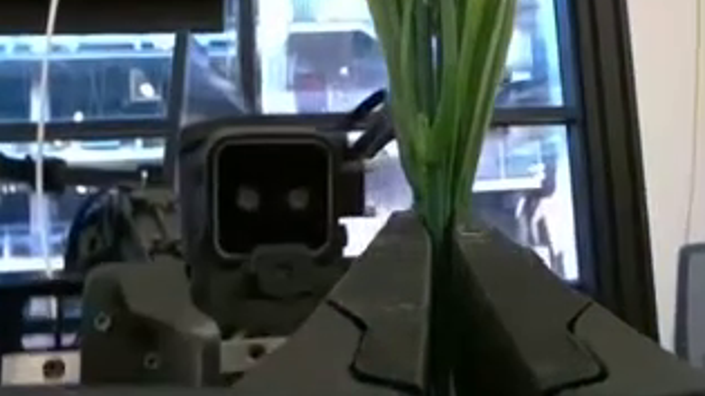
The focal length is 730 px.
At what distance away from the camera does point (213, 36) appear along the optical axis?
3134mm

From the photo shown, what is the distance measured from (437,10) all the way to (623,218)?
46.8cm

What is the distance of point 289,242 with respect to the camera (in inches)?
10.23

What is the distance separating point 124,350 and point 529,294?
0.519ft

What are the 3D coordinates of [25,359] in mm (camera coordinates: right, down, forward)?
(-96, 47, 217)

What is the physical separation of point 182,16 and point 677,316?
230.8 centimetres

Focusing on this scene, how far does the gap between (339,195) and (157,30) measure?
307.5 cm

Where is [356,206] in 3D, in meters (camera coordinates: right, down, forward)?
(0.002, 0.003, 0.265)

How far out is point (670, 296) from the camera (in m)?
2.656

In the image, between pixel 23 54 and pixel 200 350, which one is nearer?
pixel 200 350

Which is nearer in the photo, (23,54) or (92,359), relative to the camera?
(92,359)

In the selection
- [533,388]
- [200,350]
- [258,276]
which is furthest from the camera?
[258,276]

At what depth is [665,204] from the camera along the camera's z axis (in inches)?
107.32

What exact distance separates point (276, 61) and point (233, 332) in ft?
9.921

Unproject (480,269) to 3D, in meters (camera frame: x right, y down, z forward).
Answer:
(0.016, 0.009, 0.090)

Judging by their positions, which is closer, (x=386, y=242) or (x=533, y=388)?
(x=533, y=388)

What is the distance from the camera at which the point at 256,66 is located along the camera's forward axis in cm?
314.2

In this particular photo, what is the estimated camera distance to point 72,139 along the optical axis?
10.122ft

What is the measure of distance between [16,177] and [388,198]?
2.935ft

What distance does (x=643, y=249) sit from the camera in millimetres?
543

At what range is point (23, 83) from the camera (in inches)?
121.84

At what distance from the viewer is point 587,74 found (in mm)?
544

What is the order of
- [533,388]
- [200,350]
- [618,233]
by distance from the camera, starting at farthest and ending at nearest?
[618,233] > [200,350] > [533,388]
